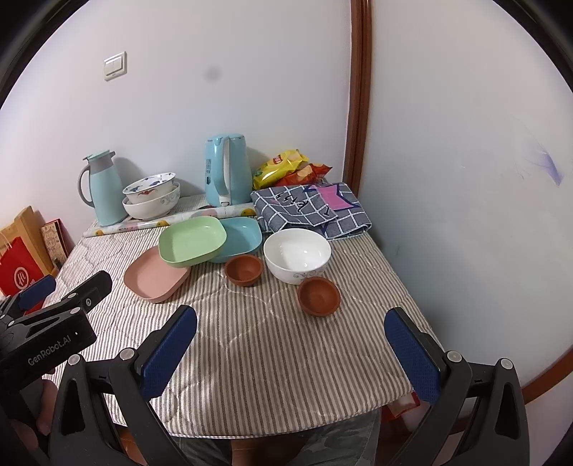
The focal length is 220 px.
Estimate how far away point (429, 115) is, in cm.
36.8
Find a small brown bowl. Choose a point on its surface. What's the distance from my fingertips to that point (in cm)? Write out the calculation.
Where the fingertips would meet: pixel (292, 304), depth: about 12.9 cm
Small brown bowl: pixel (319, 295), depth: about 36.8 cm
Forward = object depth - fingertip depth = 36.8 - 12.9 = 23.9 cm
Right of the fingertips: about 4.7 cm
Down from the fingertips: about 5.0 cm
Total distance = sqrt(forward^2 + right^2 + down^2) = sqrt(23.9^2 + 4.7^2 + 5.0^2) = 24.9 cm
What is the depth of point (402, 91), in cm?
42.8
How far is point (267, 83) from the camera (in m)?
0.56
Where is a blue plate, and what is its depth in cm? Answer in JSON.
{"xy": [243, 232], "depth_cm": 51.7}
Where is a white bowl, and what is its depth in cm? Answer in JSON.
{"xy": [297, 254], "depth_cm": 44.0}
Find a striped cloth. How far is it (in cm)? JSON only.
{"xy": [263, 367], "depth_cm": 27.9}
